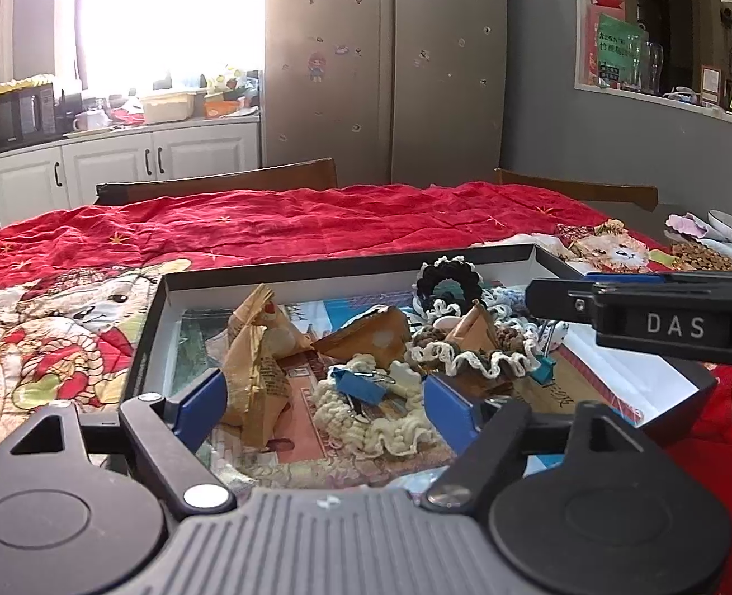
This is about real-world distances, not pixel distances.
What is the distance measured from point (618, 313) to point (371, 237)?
346 millimetres

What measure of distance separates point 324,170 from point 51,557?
0.76 meters

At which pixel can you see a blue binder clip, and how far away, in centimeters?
(360, 388), 20.3 centimeters

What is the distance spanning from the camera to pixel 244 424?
18.3cm

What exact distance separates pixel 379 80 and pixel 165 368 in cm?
133.3

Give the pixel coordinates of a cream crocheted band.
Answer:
(391, 430)

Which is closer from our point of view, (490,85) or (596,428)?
(596,428)

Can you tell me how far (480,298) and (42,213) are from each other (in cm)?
196.9

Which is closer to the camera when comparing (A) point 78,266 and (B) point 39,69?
(A) point 78,266

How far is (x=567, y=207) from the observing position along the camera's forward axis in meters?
0.59

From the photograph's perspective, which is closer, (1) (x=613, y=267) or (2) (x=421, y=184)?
(1) (x=613, y=267)

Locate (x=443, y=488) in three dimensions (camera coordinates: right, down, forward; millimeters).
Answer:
(14, 33, 65)

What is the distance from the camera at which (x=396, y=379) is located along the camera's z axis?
0.23m

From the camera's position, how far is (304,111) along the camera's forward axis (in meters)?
1.28

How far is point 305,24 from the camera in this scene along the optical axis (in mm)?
1136

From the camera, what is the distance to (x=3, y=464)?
2.04 inches

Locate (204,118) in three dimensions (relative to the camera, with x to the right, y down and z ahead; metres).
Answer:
(-0.681, -0.767, 1.569)

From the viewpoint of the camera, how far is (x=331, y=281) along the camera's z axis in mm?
314

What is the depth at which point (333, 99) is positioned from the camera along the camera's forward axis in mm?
1284
